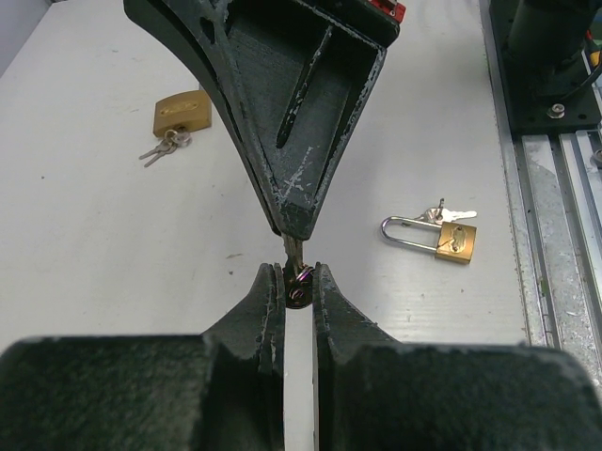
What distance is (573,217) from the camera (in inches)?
11.36

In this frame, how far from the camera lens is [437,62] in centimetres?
39.2

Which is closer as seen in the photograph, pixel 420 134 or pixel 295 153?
pixel 295 153

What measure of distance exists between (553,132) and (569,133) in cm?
1.3

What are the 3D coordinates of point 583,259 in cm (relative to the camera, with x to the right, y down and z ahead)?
(21.1, 2.3, 27.2)

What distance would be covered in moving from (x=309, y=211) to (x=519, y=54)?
13.13 inches

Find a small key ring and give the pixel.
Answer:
(300, 287)

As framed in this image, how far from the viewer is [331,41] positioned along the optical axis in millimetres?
136

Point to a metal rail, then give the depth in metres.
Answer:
(555, 235), 0.285 metres

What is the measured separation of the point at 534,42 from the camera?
1.078 feet

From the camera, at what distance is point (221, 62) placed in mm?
131

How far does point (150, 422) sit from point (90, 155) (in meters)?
0.493

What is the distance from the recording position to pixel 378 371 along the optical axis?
4.0cm

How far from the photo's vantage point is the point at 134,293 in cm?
33.9

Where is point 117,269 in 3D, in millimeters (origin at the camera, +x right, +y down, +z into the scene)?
(-179, 39, 356)

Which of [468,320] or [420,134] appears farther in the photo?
[420,134]

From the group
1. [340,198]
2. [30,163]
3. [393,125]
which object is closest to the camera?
[340,198]

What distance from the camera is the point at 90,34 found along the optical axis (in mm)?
584

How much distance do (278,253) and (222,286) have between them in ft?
0.187

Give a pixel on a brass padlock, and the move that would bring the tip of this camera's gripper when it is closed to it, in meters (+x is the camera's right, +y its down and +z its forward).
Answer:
[455, 240], offset (0.120, -0.010, 0.137)
